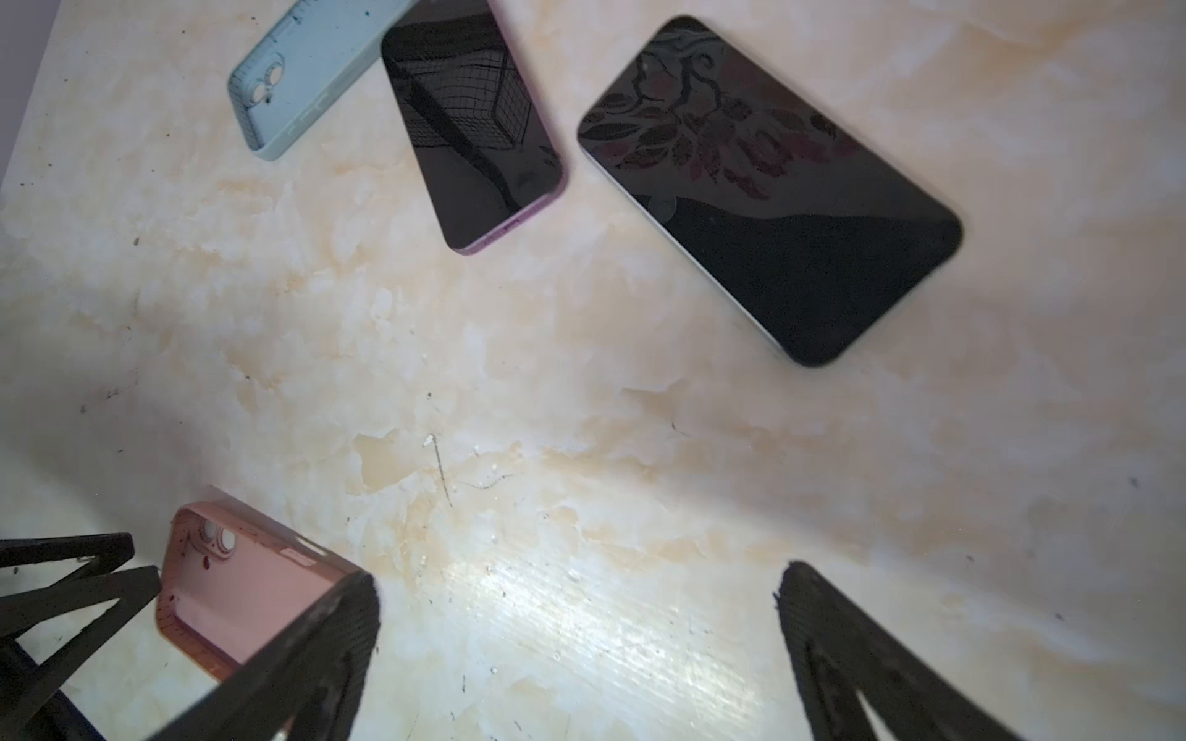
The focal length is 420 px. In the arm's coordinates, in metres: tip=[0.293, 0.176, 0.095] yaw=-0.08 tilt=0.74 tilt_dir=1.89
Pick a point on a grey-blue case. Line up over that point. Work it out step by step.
Grey-blue case: pixel (319, 47)
Where the gripper would land: (639, 524)
Offset right in the picture ≈ -0.200 m
Offset up in the picture ≈ 0.272 m
Picture right, in the arm's axes = (cos(yaw), sin(yaw)) = (cos(-0.08), sin(-0.08)) = (0.997, -0.080)
Picture up, in the arm's axes = (-sin(yaw), cos(yaw)) = (0.080, 0.997)
Move = offset right · picture right + offset up · picture up = -0.200 · (0.997, -0.080) + 0.272 · (0.080, 0.997) = (-0.178, 0.287) m
Target = tip + move = (0.293, 0.176) + (-0.178, 0.287) = (0.115, 0.463) m
Length of the move = √((-0.178)² + 0.287²) = 0.338 m
Already lined up (within 0.02 m)? 0.338 ≥ 0.02, so no
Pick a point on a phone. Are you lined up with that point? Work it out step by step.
Phone: pixel (813, 233)
Where the gripper would land: (639, 524)
Offset right in the picture ≈ 0.072 m
Offset up in the picture ≈ 0.102 m
Picture right, in the arm's axes = (cos(yaw), sin(yaw)) = (cos(-0.08), sin(-0.08)) = (0.997, -0.080)
Picture up, in the arm's axes = (-sin(yaw), cos(yaw)) = (0.080, 0.997)
Move = offset right · picture right + offset up · picture up = 0.072 · (0.997, -0.080) + 0.102 · (0.080, 0.997) = (0.080, 0.096) m
Target = tip + move = (0.293, 0.176) + (0.080, 0.096) = (0.373, 0.272) m
Length of the move = √(0.080² + 0.096²) = 0.125 m
Lined up (within 0.02 m)? 0.125 ≥ 0.02, so no
